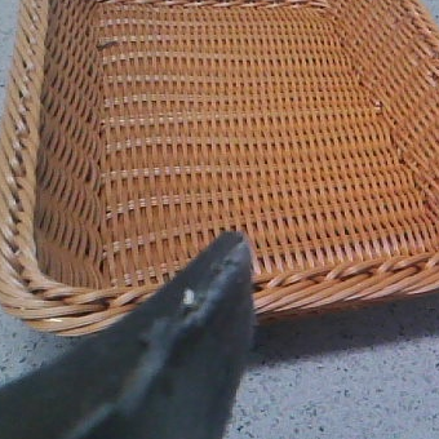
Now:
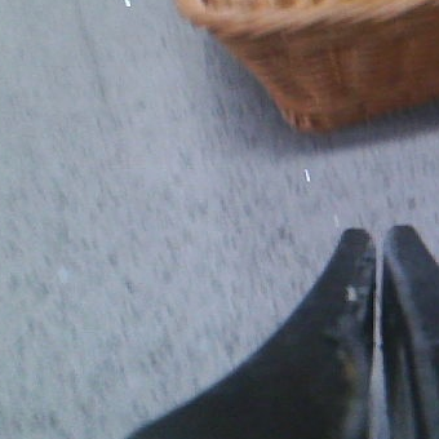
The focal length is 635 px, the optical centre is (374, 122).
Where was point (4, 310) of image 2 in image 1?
out of view
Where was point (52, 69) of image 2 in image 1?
out of view
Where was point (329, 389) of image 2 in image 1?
on the gripper
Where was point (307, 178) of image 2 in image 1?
hidden
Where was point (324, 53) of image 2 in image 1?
hidden
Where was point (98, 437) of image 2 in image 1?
out of view
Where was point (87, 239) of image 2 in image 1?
out of view
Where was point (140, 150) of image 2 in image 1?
out of view
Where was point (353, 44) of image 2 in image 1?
hidden
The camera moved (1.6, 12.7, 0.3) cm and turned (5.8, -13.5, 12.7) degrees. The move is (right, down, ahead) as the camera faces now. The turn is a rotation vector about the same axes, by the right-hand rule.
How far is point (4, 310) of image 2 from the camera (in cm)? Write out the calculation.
In image 1: out of view, so can't triangulate
Estimated depth ≈ 19.2 cm
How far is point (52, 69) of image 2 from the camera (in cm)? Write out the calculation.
In image 1: out of view, so can't triangulate
Estimated depth ≈ 33.7 cm
